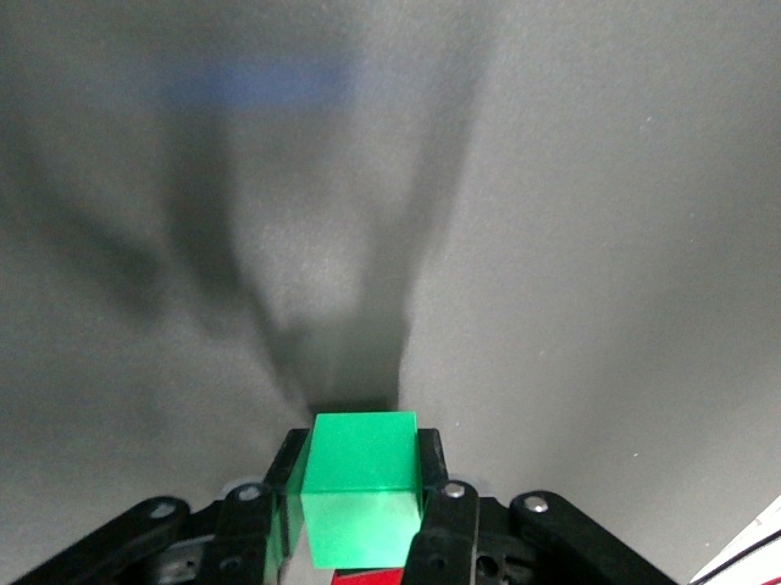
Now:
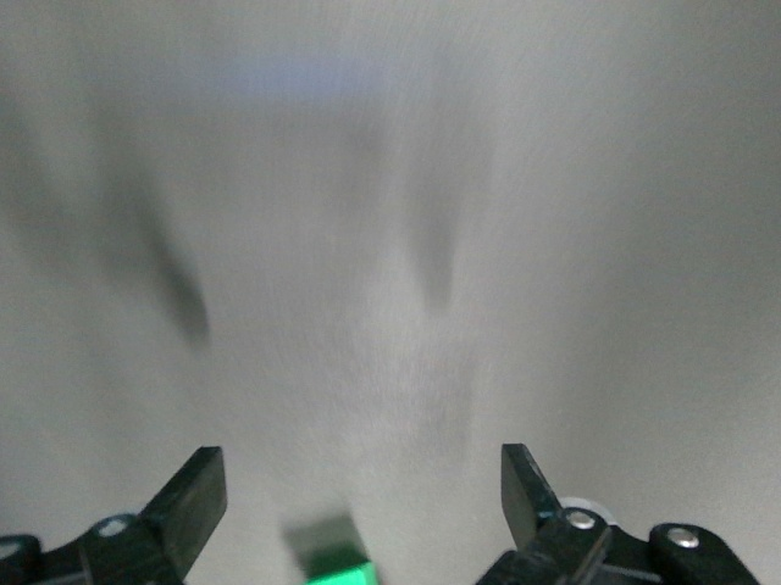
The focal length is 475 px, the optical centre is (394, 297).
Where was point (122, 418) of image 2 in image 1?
[99, 79]
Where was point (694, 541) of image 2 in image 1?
on the gripper
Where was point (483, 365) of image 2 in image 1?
[638, 121]
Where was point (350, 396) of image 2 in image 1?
[459, 128]
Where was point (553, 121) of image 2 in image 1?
out of view
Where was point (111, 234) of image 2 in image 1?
out of view
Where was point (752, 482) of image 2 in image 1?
out of view
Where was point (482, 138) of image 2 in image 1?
out of view
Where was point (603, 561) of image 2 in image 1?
on the gripper
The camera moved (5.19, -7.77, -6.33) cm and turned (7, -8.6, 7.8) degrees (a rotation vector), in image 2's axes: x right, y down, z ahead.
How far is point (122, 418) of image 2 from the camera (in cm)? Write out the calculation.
Same point in image 1: (99, 79)
Lens distortion: small
Without the rotation = (99, 79) rotated by (-7, 8.6, -7.8) degrees = (180, 191)
Disparity in y = 191 - 418 = -227 px
Pixels from centre = 191 - 297 = -106 px
Depth = (focal length * move down - pixels from centre * move ahead) / disparity = (475 * (-7.77) - (-106) * (-6.33)) / (-227) = (-3690.75 - 670.98) / (-227) = -4361.73 / (-227) = 19.2 cm
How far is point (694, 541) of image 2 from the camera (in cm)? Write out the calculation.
Same point in image 1: it moves with the camera, so can't triangulate
Estimated depth ~ 9.4 cm
